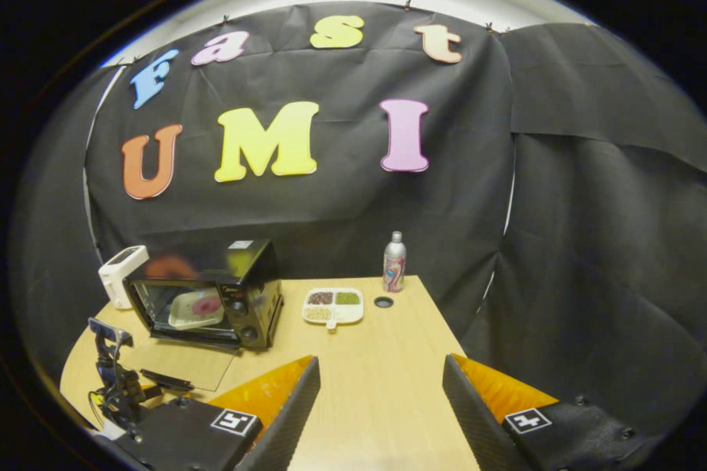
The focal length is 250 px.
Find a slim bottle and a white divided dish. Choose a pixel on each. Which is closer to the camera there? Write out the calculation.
Slim bottle: at (394, 259), depth ≈ 66.2 cm
White divided dish: at (332, 314), depth ≈ 59.6 cm
Depths: 59.6 < 66.2
Answer: white divided dish
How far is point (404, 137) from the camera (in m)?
0.672
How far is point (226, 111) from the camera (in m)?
0.547
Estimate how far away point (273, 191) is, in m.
0.686
